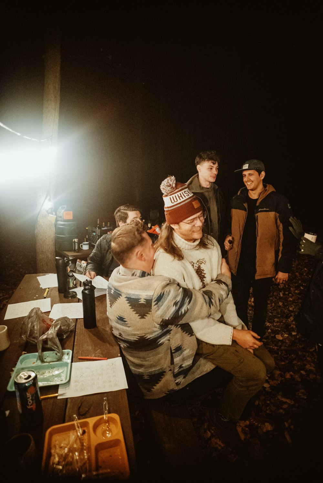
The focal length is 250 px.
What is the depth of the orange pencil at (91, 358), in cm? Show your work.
Edge pixels: (78, 358), (107, 358)
Physical size across the view ~ 20.5 cm
Apparent size = 107 - 78 = 29 px
Depth = focal length * physical size / apparent size = 250 * 20.5 / 29 = 176.7 cm
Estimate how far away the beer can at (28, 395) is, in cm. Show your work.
Edge pixels: (24, 370), (32, 427)
Physical size across the view ~ 28.4 cm
Apparent size = sqrt((32 - 24)**2 + (427 - 370)**2) = 58 px
Depth = focal length * physical size / apparent size = 250 * 28.4 / 58 = 122.4 cm
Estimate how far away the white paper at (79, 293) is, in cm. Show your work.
Edge pixels: (77, 295), (106, 288)
Physical size across the view ~ 34.6 cm
Apparent size = sqrt((106 - 77)**2 + (295 - 288)**2) = 30 px
Depth = focal length * physical size / apparent size = 250 * 34.6 / 30 = 288.3 cm
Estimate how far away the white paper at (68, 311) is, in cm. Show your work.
Edge pixels: (49, 314), (83, 312)
Physical size across the view ~ 32.3 cm
Apparent size = sqrt((83 - 49)**2 + (314 - 312)**2) = 34 px
Depth = focal length * physical size / apparent size = 250 * 32.3 / 34 = 237.5 cm
